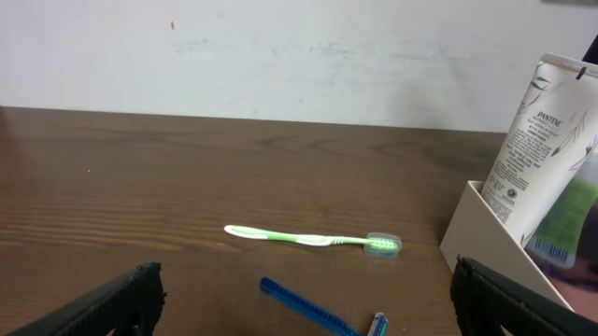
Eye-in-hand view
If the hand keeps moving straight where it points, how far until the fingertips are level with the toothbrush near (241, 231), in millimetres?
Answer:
204
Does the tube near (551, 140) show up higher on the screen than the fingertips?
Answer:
Yep
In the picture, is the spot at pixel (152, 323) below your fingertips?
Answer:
Yep
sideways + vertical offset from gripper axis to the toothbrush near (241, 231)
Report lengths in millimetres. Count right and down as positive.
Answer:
[-67, 142]
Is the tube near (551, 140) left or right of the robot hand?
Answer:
right
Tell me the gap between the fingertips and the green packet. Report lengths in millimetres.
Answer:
243
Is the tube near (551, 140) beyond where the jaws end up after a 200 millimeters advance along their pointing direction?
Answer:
Nope
